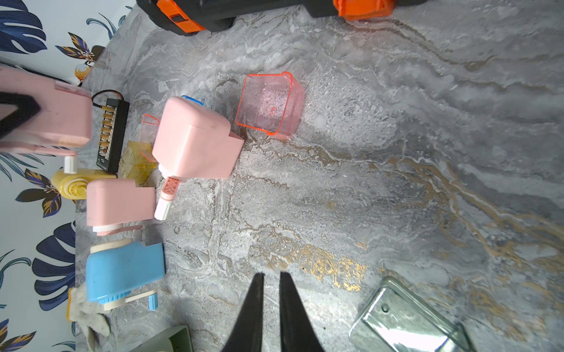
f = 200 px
(1) how far forward must the claw go to be level with the yellow tray at x=137, y=161
Tell me briefly.
Solution: Around 9.1 inches forward.
(2) By how much, and which way, is the yellow tray at x=137, y=161 off to the side of the gripper? Tell me briefly.
Solution: About 8.8 inches to the left.
